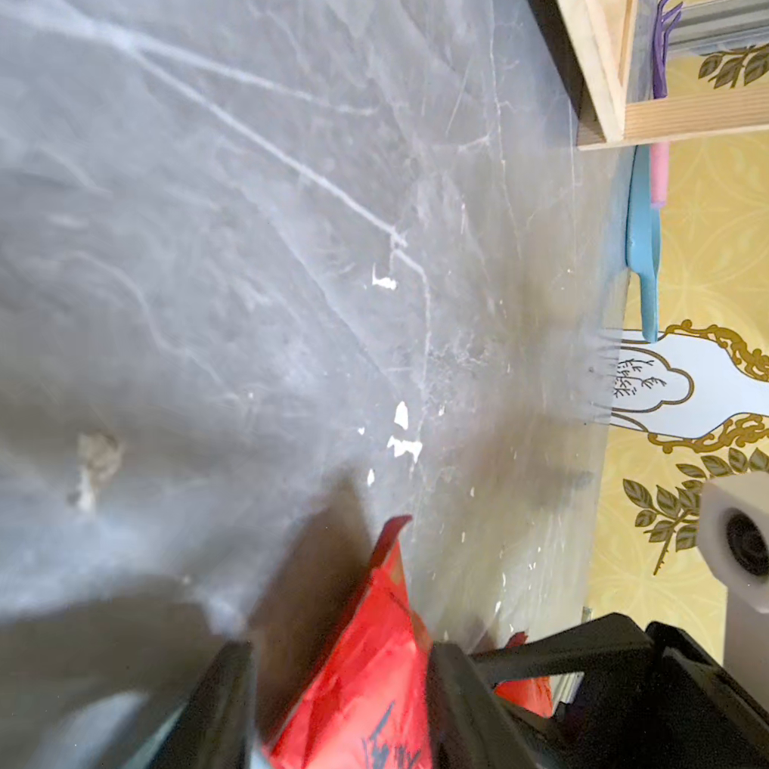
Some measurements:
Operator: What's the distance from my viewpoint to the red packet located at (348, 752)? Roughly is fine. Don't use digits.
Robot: One hundred ten millimetres.
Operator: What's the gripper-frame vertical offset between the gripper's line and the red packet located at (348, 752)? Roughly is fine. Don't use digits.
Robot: Twenty-eight millimetres down.
